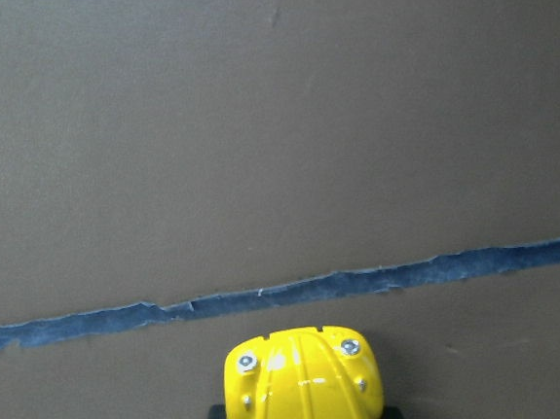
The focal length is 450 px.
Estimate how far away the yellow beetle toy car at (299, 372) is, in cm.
13.1
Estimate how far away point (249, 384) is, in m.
0.13
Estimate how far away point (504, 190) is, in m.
0.16
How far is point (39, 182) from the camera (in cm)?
17.8
